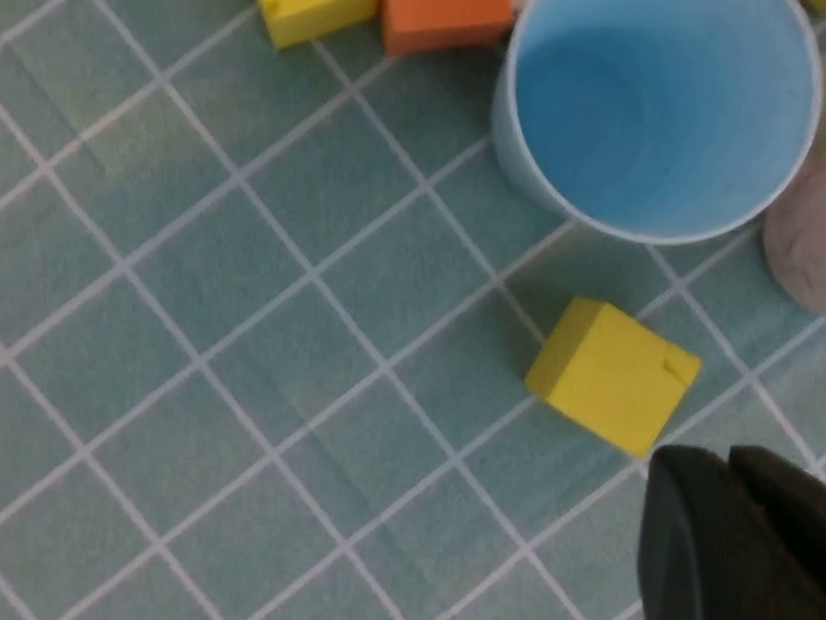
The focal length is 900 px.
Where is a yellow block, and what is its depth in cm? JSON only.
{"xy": [615, 376], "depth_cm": 27.2}
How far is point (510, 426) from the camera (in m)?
0.307
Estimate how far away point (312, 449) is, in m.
0.305
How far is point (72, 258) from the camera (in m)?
0.304
